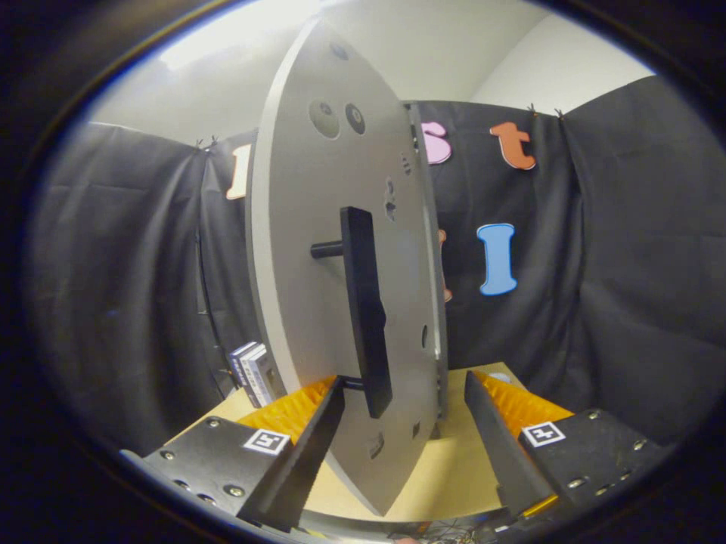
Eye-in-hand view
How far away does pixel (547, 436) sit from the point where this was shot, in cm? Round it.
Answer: 5
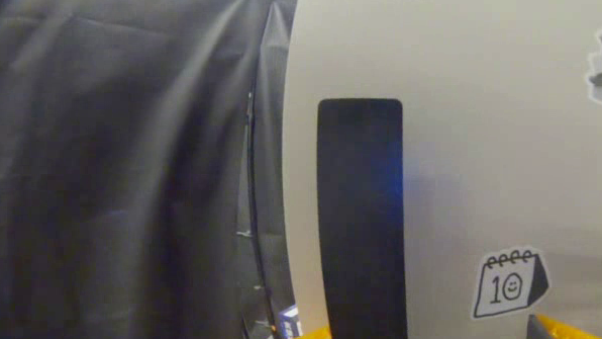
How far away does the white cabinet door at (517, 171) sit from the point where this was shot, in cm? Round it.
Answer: 12
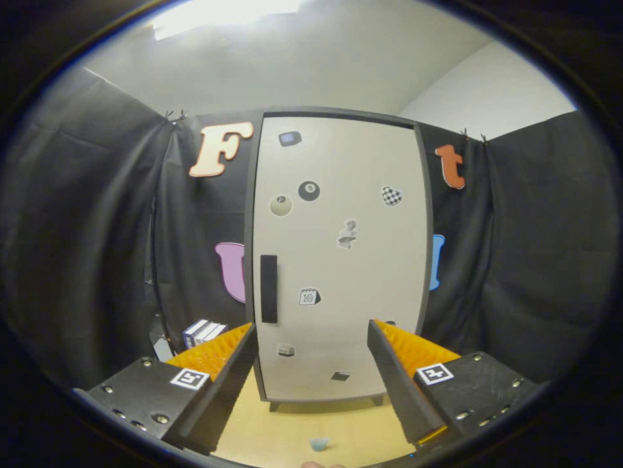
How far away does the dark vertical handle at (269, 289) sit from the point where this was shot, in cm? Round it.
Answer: 39
